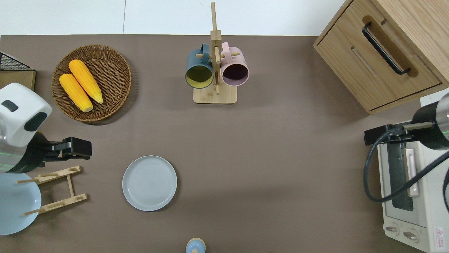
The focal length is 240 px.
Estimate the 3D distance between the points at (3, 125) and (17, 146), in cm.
3.3
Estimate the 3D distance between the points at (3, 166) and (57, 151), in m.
0.09
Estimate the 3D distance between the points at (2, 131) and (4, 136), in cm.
0.7
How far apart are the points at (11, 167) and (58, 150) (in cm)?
7.5
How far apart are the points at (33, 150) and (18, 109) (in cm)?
7.1
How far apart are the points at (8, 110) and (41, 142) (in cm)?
7.6
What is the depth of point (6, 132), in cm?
31.0
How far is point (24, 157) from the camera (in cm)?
35.3
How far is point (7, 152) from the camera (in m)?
0.32
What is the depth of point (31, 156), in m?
0.36
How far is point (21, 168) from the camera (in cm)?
36.6
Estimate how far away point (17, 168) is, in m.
0.36
